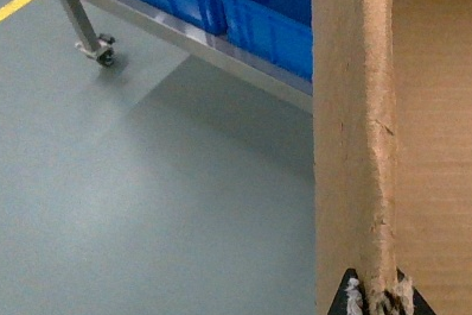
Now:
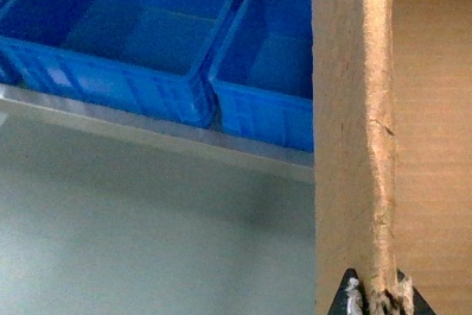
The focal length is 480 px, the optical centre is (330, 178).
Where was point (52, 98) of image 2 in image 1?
[247, 54]
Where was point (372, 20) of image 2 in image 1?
moved
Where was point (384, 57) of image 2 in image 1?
moved
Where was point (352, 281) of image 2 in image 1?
on the gripper
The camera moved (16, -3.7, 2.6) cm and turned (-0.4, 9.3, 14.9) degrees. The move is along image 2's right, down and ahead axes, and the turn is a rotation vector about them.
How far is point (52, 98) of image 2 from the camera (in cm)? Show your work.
Same point in image 1: (247, 54)
Lens distortion: small
With the camera's turn undone = (247, 54) rotated by (0.4, -9.3, -14.9) degrees = (133, 82)
Parallax in x = 133 - 52 = 81 px
Pixels from centre = 133 - 330 = -197 px
Depth = (focal length × move right - pixels from centre × move ahead) / parallax = (480 × 16 - (-197) × 2.6) / 81 = (7680 - (-512.2)) / 81 = 8192.2 / 81 = 101.1 cm
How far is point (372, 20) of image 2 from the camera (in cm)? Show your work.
Same point in image 1: it moved, so can't triangulate
Estimated depth ≈ 8.2 cm
